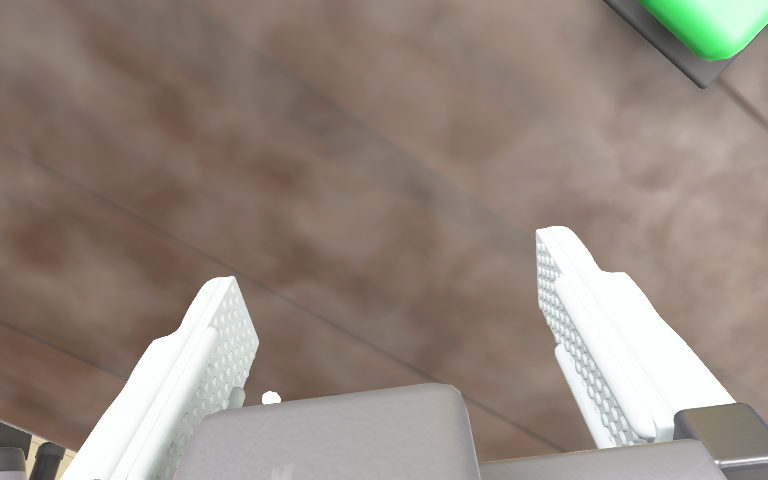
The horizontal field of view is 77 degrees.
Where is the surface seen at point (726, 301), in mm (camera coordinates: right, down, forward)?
(162, 29, 228)

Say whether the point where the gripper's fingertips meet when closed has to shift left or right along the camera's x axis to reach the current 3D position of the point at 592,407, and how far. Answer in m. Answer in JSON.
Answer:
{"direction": "right", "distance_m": 0.047}

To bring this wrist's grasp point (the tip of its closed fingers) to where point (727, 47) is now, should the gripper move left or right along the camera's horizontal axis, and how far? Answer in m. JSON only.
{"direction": "right", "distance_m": 0.108}

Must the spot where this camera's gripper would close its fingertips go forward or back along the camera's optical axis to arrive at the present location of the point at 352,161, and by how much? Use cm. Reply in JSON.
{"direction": "forward", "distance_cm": 4.0}

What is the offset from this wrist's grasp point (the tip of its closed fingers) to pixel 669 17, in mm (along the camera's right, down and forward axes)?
(89, -87, -4)

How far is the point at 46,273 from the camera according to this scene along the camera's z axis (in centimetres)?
22.2

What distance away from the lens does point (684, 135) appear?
0.192 meters

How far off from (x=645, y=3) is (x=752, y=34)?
0.035 meters

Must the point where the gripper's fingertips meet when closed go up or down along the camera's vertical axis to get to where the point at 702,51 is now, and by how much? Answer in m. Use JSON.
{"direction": "up", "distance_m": 0.078}

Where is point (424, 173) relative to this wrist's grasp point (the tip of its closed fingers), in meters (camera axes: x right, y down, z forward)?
(0.015, -0.044, 0.042)

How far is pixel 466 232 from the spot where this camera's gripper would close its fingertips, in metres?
0.067

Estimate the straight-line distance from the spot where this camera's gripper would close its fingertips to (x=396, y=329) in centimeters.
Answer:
8.3

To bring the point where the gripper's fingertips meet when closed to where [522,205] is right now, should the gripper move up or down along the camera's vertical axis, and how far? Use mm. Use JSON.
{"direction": "up", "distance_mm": 31}

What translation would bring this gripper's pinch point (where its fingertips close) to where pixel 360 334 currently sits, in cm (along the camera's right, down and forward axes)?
(-1.3, 3.0, 8.0)

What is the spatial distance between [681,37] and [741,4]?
17mm

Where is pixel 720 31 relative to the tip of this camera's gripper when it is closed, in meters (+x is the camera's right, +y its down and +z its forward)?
(0.104, -0.081, -0.006)

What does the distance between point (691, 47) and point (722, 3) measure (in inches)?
0.60

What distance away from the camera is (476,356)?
24.3 centimetres

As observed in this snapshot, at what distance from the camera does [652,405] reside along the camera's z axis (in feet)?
0.276

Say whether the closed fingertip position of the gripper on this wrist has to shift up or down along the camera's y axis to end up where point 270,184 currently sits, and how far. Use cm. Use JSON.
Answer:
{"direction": "up", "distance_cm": 3.9}
